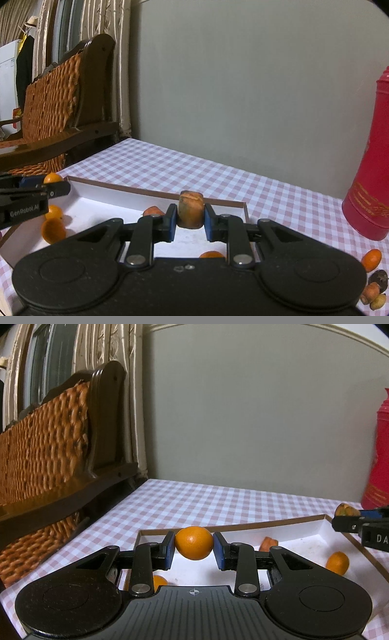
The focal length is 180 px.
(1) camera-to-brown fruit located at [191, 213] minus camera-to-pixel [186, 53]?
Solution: -326 millimetres.
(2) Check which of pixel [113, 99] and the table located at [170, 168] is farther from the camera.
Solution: Pixel [113, 99].
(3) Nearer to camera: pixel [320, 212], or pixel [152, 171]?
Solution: Pixel [320, 212].
